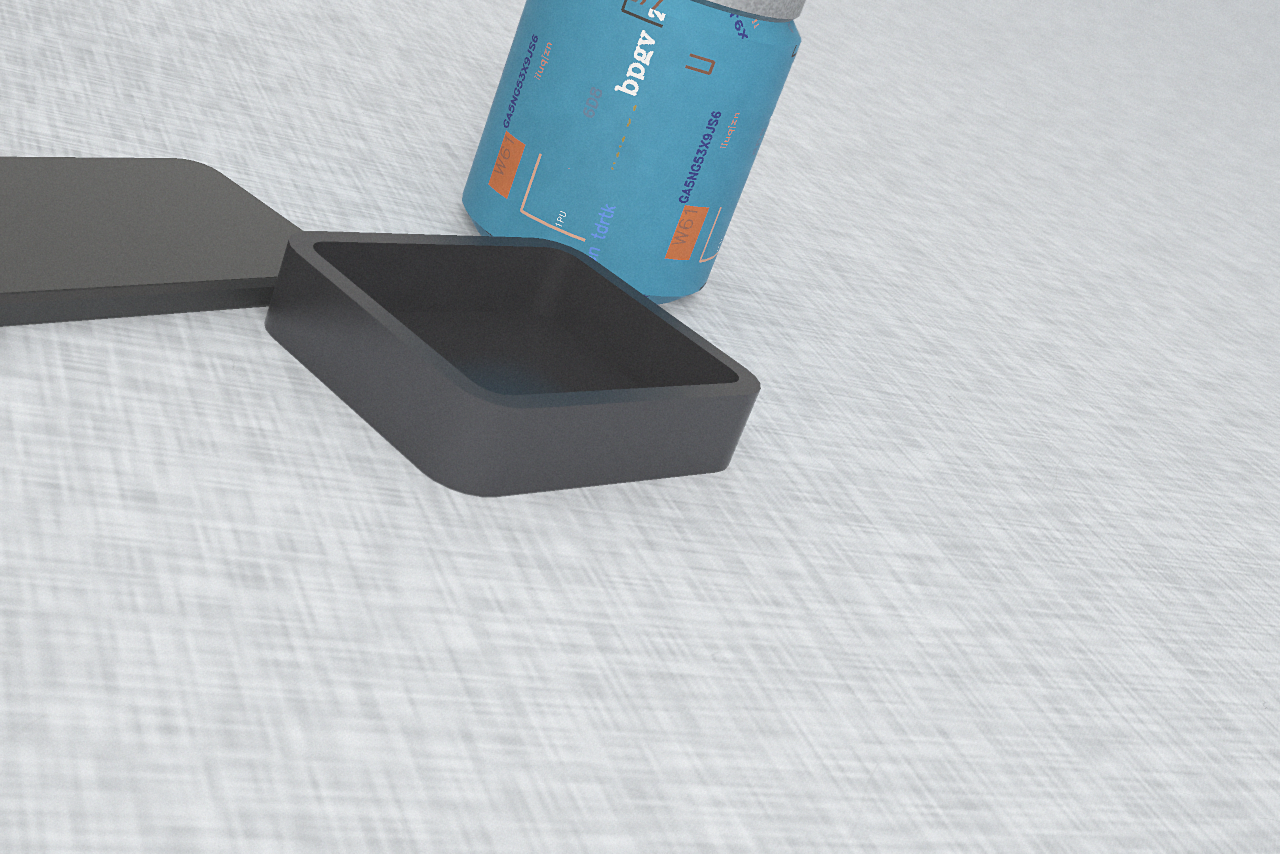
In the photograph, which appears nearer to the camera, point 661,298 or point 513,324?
point 513,324

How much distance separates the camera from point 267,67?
0.64m

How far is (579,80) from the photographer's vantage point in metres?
0.52

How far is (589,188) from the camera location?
52.3 centimetres

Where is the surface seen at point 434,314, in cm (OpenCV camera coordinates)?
(-5.5, -3.0, 47.7)

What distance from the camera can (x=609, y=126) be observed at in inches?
20.32

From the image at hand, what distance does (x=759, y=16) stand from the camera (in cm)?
51.4

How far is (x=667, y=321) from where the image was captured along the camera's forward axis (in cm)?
47.5

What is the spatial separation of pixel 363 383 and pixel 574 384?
73 mm

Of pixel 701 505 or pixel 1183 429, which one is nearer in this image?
pixel 701 505

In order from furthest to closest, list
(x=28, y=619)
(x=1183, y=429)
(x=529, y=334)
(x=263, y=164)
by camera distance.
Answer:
(x=1183, y=429) > (x=263, y=164) > (x=529, y=334) > (x=28, y=619)

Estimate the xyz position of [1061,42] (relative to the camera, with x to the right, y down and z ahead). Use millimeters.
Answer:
(359, -327, 1522)

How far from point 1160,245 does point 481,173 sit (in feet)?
1.57

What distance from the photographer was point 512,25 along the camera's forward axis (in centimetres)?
83.7

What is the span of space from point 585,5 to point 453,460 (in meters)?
0.17

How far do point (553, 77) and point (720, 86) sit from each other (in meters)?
0.05

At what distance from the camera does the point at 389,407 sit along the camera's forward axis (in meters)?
0.41

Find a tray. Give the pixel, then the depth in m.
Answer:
(507, 347), 0.474 m
